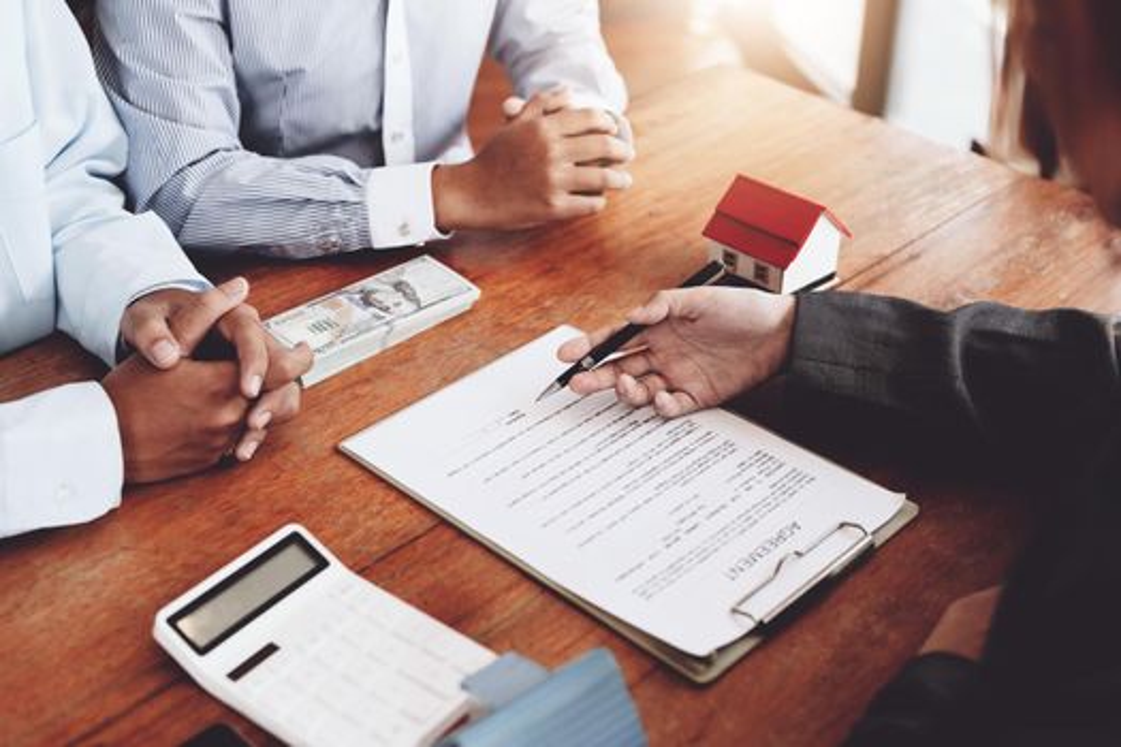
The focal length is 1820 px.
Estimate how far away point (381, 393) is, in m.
1.212
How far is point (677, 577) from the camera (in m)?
1.052
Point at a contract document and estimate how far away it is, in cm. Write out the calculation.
Location: (628, 498)
Endpoints: (351, 438), (876, 541)
Apparent size = √((876 − 351)² + (541 − 438)²) = 535 px
Real size ≈ 32.5 cm
Depth = focal length × real size ÷ apparent size = 1820 × 32.5 ÷ 535 = 110.6 cm
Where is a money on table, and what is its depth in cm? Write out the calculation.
Location: (374, 314)
Endpoints: (287, 344), (468, 280)
Apparent size = √((468 − 287)² + (344 − 280)²) = 192 px
Real size ≈ 13.4 cm
Depth = focal length × real size ÷ apparent size = 1820 × 13.4 ÷ 192 = 127.0 cm
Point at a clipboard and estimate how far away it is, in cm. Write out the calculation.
Location: (660, 647)
Endpoints: (340, 447), (887, 541)
Apparent size = √((887 − 340)² + (541 − 447)²) = 555 px
Real size ≈ 30.7 cm
Depth = focal length × real size ÷ apparent size = 1820 × 30.7 ÷ 555 = 100.7 cm
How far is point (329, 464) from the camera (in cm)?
115.3
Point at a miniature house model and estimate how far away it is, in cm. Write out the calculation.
Location: (774, 237)
Endpoints: (714, 214), (835, 261)
Apparent size = √((835 − 714)² + (261 − 214)²) = 130 px
Real size ≈ 9.3 cm
Depth = focal length × real size ÷ apparent size = 1820 × 9.3 ÷ 130 = 130.2 cm
